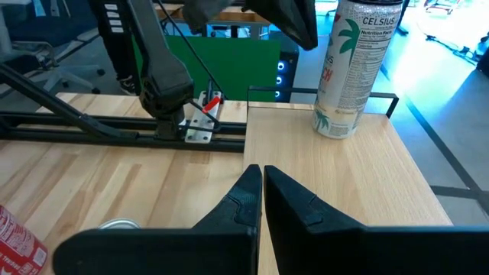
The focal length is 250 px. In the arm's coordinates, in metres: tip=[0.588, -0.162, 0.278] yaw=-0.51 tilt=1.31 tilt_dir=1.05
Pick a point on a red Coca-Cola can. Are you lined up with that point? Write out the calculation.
Red Coca-Cola can: at (23, 250)
Where the gripper would land if lowered vertically: below the image
Offset right in the image ~ -0.264 m
Offset up in the image ~ 0.080 m
Image right, in the arm's axes = (cos(yaw), sin(yaw)) = (cos(-0.51), sin(-0.51)) = (0.873, -0.488)
Image up, in the arm's axes = (-sin(yaw), cos(yaw)) = (0.488, 0.873)
Move = offset right * image right + offset up * image up = -0.264 * (0.873, -0.488) + 0.080 * (0.488, 0.873) = (-0.191, 0.199) m
New position = tip + move = (0.588, -0.162) + (-0.191, 0.199) = (0.397, 0.037) m
Distance to move = sqrt((-0.191)**2 + 0.199**2) = 0.276 m
Lined up (within 0.02 m)? 0.276 >= 0.02, so no
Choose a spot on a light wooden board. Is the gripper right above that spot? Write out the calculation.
Light wooden board: at (359, 170)
Where the gripper would land if lowered vertically: below the image
Offset right in the image ~ 0.122 m
Offset up in the image ~ 0.122 m
Image right, in the arm's axes = (cos(yaw), sin(yaw)) = (cos(-0.51), sin(-0.51)) = (0.873, -0.488)
Image up, in the arm's axes = (-sin(yaw), cos(yaw)) = (0.488, 0.873)
Move = offset right * image right + offset up * image up = 0.122 * (0.873, -0.488) + 0.122 * (0.488, 0.873) = (0.166, 0.047) m
New position = tip + move = (0.588, -0.162) + (0.166, 0.047) = (0.754, -0.115) m
Distance to move = sqrt(0.166**2 + 0.047**2) = 0.173 m
Lined up (within 0.02 m)? 0.173 >= 0.02, so no
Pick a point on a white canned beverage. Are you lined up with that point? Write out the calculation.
White canned beverage: at (365, 17)
Where the gripper would land if lowered vertically: below the image
Offset right in the image ~ 0.096 m
Offset up in the image ~ 0.160 m
Image right, in the arm's axes = (cos(yaw), sin(yaw)) = (cos(-0.51), sin(-0.51)) = (0.873, -0.488)
Image up, in the arm's axes = (-sin(yaw), cos(yaw)) = (0.488, 0.873)
Move = offset right * image right + offset up * image up = 0.096 * (0.873, -0.488) + 0.160 * (0.488, 0.873) = (0.162, 0.093) m
New position = tip + move = (0.588, -0.162) + (0.162, 0.093) = (0.750, -0.069) m
Distance to move = sqrt(0.162**2 + 0.093**2) = 0.187 m
Lined up (within 0.02 m)? 0.187 >= 0.02, so no
